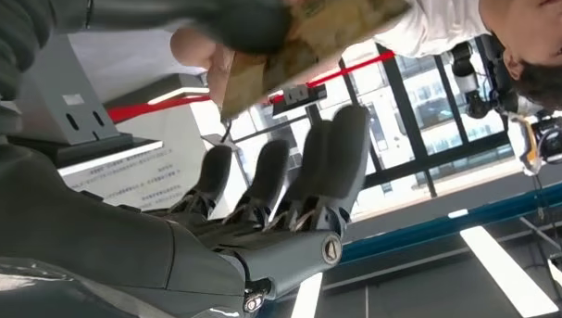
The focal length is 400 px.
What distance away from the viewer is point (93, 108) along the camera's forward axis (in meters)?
1.13

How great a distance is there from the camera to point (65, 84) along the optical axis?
108.9 cm

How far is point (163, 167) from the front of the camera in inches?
203.66

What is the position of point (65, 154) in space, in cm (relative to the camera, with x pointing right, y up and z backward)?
(-51.7, 1.1, -96.1)

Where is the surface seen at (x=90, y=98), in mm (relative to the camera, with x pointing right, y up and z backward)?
(-547, 173, -1147)

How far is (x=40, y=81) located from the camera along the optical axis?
101.7 cm

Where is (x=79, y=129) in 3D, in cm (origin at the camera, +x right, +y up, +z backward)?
(-52.7, 7.8, -104.6)

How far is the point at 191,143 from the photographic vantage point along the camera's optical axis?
509.1 cm

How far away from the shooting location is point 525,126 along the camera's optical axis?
71.67 inches

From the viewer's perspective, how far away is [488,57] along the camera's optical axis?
1837mm

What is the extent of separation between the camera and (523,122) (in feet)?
5.98

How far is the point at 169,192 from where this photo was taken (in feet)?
16.97
